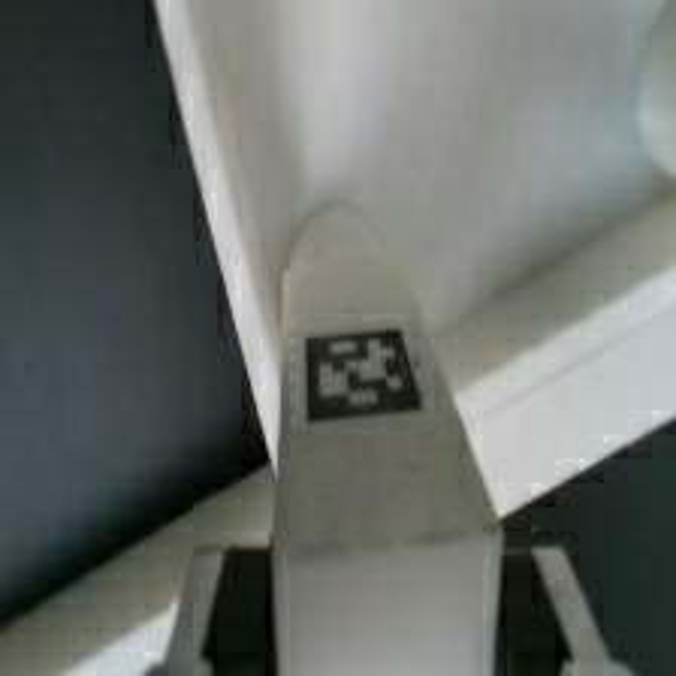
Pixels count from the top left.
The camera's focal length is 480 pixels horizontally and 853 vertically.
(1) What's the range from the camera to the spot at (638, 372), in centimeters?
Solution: 13.6
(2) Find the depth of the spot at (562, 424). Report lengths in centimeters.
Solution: 13.8
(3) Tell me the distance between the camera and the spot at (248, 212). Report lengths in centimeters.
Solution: 14.0
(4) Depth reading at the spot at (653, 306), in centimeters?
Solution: 13.4
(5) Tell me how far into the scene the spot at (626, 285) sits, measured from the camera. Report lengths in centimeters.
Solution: 13.7
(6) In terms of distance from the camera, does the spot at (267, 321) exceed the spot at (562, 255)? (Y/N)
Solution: N
